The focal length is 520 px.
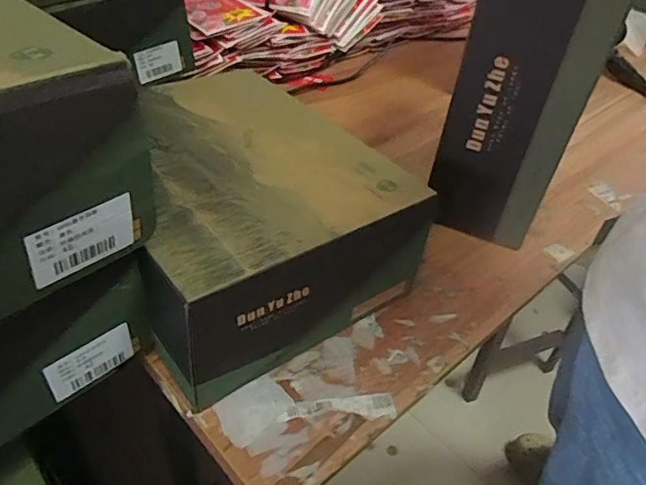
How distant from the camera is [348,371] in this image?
1.547 ft

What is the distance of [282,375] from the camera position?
459 mm

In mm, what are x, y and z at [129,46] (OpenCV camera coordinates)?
(-258, -261, 691)

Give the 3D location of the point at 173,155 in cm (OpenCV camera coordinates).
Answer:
(-13.6, -7.9, 47.3)

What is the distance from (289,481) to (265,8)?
83.8 cm

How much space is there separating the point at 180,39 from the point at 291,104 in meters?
0.264

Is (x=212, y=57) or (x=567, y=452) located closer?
(x=567, y=452)

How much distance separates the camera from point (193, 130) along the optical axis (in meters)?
0.520

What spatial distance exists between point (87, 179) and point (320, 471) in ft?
0.884

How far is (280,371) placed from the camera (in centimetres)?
46.1

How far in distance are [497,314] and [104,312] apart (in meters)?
0.380

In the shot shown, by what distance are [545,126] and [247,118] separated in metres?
0.309

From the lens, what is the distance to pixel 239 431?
0.414 m

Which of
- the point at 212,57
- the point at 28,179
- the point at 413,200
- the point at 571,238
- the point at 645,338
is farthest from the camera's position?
the point at 212,57

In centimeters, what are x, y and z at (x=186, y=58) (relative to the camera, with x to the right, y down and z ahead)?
(-20.1, -27.1, 76.5)

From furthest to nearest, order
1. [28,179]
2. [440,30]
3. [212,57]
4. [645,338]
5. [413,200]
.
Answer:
[440,30] > [212,57] > [413,200] > [645,338] > [28,179]

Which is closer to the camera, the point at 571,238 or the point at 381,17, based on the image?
the point at 571,238

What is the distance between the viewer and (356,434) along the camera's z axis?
1.391ft

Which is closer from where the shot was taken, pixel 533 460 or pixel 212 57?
pixel 212 57

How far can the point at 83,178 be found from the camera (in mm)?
288

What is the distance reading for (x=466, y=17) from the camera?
4.101 ft

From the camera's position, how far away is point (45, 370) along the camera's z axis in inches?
14.52

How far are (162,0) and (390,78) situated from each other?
0.487 metres
